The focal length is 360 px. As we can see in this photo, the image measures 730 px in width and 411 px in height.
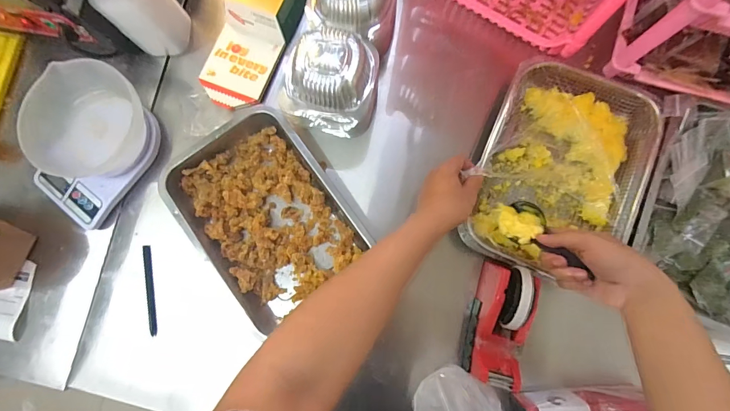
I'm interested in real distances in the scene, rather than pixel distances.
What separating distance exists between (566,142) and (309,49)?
403 millimetres

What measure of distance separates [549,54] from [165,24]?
23.49 inches

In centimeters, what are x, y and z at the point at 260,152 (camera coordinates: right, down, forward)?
(-16.4, -8.3, 56.2)

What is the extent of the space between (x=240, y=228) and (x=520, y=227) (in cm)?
39.6

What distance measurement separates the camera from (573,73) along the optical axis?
51.7 centimetres

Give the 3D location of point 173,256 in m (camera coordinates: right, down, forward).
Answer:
(-0.320, 0.085, 0.598)

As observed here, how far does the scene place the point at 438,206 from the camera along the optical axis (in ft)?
1.348

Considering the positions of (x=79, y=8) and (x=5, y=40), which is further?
(x=5, y=40)

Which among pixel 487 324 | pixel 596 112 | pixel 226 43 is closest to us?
pixel 487 324

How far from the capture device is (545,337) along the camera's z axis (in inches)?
26.92

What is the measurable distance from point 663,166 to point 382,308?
1.499 feet

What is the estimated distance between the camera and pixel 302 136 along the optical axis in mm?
567

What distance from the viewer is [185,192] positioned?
1.771 feet

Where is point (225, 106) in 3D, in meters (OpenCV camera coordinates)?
(-0.224, -0.159, 0.577)

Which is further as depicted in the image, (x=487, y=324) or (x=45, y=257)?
(x=45, y=257)

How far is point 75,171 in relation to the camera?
0.553 metres

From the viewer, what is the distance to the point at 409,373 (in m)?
0.568

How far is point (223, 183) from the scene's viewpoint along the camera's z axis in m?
0.556

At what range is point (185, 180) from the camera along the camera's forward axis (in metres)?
0.539

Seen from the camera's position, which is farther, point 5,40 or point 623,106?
point 5,40

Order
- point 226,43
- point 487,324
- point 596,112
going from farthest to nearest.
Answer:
point 226,43 → point 596,112 → point 487,324

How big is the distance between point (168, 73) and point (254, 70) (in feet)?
0.517

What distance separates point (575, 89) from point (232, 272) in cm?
56.6
